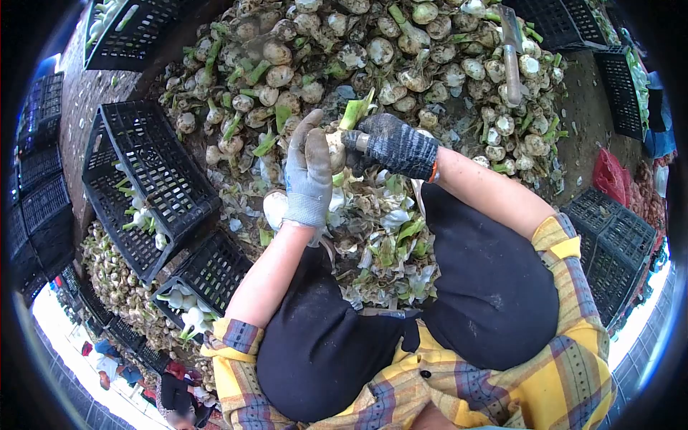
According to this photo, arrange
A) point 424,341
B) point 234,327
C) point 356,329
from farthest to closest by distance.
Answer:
point 424,341
point 356,329
point 234,327

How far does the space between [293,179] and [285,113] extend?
0.778 feet

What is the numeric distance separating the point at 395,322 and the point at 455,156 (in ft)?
1.04

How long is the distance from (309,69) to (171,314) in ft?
2.72

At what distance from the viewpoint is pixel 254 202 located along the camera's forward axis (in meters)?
0.55

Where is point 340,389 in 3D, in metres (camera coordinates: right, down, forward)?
(-0.005, 0.169, 0.162)

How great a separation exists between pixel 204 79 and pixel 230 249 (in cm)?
47.3

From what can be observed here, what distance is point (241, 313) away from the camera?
0.22 m

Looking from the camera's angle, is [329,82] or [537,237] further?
[329,82]

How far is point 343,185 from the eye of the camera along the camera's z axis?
443 millimetres

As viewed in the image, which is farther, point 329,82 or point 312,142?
point 329,82

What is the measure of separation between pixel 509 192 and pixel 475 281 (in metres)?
0.12

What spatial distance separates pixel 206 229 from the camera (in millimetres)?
589

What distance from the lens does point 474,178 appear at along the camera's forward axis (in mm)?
225

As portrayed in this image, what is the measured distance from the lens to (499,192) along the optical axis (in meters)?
0.22

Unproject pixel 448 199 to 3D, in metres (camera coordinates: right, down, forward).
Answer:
(0.154, -0.020, 0.305)

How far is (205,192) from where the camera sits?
515mm

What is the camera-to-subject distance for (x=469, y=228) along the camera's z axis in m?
0.25

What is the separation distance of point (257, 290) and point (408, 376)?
0.657 feet

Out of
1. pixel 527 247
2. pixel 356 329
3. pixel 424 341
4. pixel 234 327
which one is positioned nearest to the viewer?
pixel 527 247

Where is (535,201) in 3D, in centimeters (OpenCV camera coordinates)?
(23.6, -1.4, 19.9)

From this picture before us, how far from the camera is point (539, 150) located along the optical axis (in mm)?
369

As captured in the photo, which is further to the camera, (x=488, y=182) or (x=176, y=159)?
(x=176, y=159)
